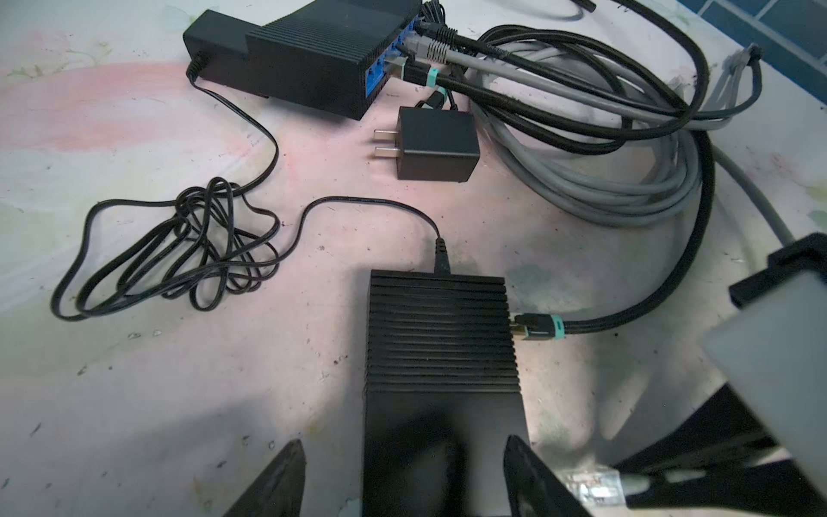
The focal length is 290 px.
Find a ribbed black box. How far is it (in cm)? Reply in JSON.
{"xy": [443, 399], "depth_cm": 11.7}
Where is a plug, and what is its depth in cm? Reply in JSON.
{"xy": [434, 149], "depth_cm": 17.5}
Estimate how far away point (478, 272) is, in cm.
17.4
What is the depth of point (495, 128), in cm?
21.1
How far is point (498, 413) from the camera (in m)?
0.118
